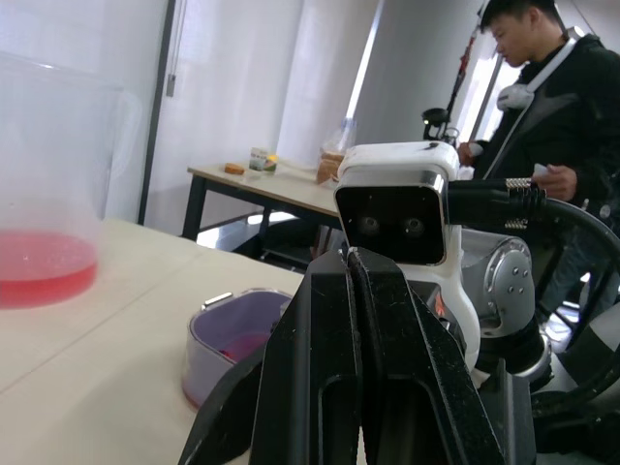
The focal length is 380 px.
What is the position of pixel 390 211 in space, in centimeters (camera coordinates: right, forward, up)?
(3.0, 14.2, 0.8)

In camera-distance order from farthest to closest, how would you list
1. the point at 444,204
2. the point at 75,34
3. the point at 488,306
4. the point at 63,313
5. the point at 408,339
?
the point at 75,34, the point at 63,313, the point at 488,306, the point at 444,204, the point at 408,339

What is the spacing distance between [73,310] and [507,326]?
0.45 m

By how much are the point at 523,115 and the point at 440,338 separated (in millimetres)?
1151

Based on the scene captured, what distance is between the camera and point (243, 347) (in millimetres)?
413

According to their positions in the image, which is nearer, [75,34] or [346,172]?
[346,172]

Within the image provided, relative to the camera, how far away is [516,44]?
1.03 m

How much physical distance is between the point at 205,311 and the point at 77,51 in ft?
2.83

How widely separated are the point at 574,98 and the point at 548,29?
0.21 metres

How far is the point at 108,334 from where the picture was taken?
413 millimetres

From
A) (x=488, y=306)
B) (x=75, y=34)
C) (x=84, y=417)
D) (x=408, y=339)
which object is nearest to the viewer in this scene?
(x=408, y=339)

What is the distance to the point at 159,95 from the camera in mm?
1208

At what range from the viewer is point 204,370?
31.7cm

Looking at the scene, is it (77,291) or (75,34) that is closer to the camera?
(77,291)

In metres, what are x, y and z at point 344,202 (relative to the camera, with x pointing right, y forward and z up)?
(0.013, 0.147, 0.011)

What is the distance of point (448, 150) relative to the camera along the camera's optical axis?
0.14m

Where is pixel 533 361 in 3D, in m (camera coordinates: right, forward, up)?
(0.156, 0.264, -0.090)

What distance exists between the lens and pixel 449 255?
6.21 inches

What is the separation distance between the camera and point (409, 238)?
0.483ft

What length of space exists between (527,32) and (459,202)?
1.16m

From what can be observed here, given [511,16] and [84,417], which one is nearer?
[84,417]

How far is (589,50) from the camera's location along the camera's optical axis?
0.96 metres

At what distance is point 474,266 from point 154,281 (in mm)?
457
